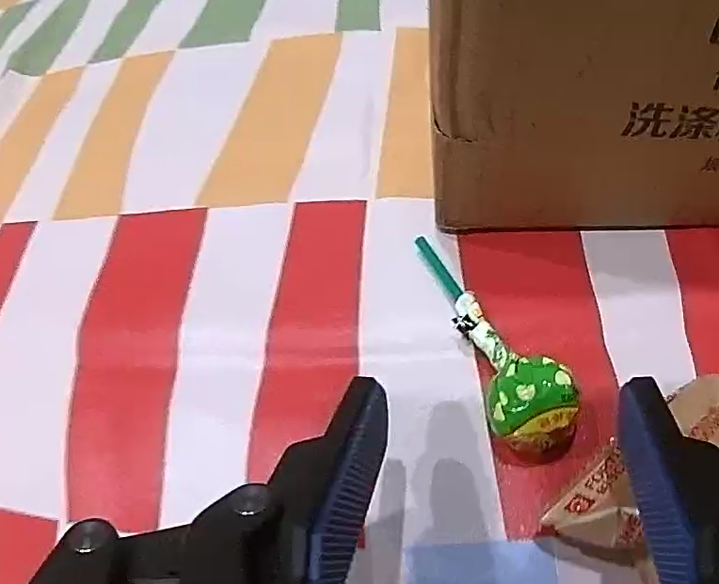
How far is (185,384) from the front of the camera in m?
0.18

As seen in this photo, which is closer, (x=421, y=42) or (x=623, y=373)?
(x=623, y=373)

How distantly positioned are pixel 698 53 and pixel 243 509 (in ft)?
0.46

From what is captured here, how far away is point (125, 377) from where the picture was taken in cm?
18.1

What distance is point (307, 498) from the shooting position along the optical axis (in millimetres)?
85

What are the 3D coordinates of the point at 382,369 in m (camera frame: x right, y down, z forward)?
(0.006, 0.023, 0.172)

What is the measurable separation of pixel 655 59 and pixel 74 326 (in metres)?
0.20

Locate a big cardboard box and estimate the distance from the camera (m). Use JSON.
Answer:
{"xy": [705, 1], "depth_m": 0.104}

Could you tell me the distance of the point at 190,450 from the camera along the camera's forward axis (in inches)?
6.50

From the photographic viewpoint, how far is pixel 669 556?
73 mm

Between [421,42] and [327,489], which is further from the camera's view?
[421,42]

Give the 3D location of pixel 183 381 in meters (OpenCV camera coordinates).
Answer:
(-0.057, 0.028, 0.177)

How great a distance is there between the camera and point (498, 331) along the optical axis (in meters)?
0.17

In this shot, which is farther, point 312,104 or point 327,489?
point 312,104

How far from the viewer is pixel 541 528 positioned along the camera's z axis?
0.14 metres

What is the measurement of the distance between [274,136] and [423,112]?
62mm

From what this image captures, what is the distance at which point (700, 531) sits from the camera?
0.216 ft

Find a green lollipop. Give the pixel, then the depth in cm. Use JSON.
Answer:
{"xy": [533, 404], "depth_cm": 13.7}

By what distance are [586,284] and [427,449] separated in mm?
75
